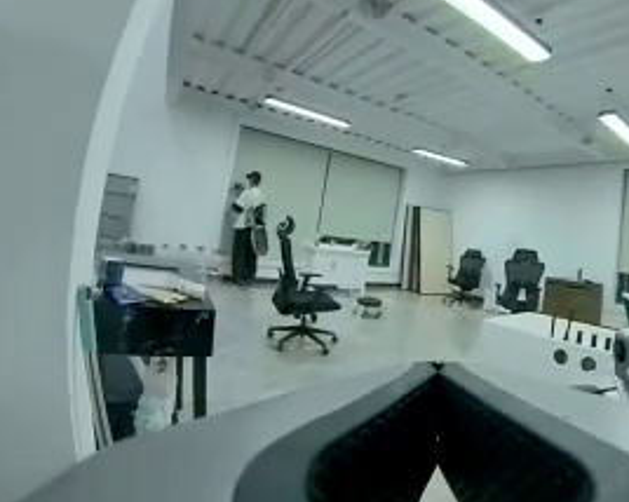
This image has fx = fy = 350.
Tell me how far into the scene the spot at (299, 195) sits, measured from the camera. (in m) Leave out the unit. 5.16
Could you check if the spot at (193, 155) is closer to the camera than 2.2m? Answer yes or no. no
What distance separates the spot at (285, 153) from the camera? (in m) Leave out the unit. 5.03
In terms of depth, which comes first from the camera: the spot at (315, 1) or the spot at (383, 141)? spot at (315, 1)
Estimate how far from the lens the spot at (264, 296) is. (in m) Leave out the unit. 5.15
Give me the depth of the spot at (487, 139). (in m) Leave out the unit. 4.55
